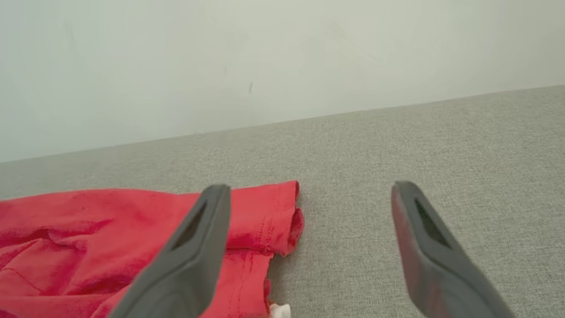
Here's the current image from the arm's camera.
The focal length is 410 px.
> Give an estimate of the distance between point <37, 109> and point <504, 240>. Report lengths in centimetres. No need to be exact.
approx. 78 centimetres
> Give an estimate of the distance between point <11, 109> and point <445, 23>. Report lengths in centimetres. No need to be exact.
approx. 76 centimetres
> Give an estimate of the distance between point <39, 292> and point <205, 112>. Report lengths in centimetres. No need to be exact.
approx. 47 centimetres
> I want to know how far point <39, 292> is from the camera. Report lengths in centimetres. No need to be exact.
approx. 27 centimetres
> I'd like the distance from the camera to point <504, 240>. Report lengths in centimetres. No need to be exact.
approx. 25 centimetres
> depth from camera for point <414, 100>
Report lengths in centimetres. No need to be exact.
approx. 65 centimetres
